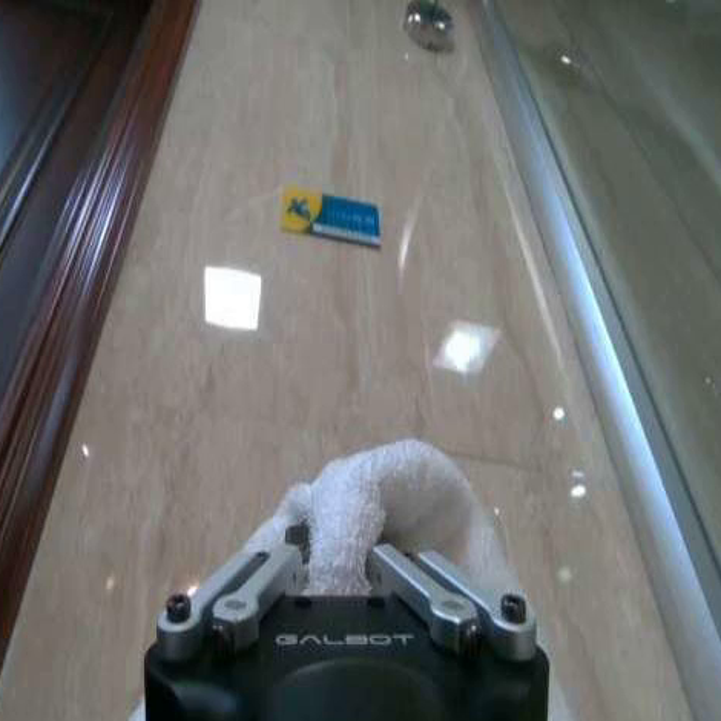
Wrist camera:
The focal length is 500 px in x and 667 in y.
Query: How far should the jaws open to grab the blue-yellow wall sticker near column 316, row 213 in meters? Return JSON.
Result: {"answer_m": 0.049}
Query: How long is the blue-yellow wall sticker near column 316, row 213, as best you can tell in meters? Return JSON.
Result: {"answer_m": 0.121}
